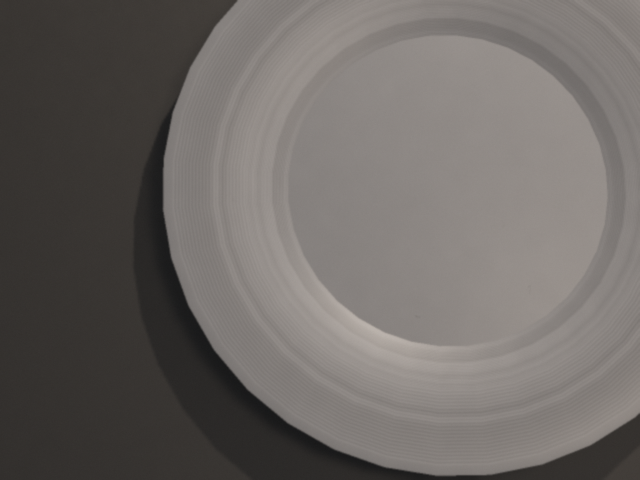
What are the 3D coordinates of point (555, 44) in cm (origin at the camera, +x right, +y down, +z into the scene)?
(8.4, -7.0, 34.6)

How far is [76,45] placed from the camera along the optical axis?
355 millimetres

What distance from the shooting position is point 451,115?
1.132 feet

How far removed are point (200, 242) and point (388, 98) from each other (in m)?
0.085

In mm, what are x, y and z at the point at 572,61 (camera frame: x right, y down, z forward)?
(90, -64, 345)

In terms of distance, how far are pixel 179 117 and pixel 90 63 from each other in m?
0.046

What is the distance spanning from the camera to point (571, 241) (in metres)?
0.337

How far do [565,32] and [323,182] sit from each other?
10.1 centimetres

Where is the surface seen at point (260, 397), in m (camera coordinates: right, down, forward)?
(-0.020, 0.052, 0.318)

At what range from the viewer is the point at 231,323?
323mm

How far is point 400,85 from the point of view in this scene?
347 mm

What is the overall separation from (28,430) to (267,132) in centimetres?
13.1

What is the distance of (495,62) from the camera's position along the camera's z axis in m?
0.348

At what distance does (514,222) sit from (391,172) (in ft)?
0.152

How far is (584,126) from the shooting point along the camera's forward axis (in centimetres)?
34.4

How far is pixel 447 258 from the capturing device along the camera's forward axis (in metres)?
0.336

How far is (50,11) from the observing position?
1.171ft

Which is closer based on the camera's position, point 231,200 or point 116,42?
point 231,200

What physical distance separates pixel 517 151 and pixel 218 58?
0.110 m

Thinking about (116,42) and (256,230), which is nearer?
(256,230)
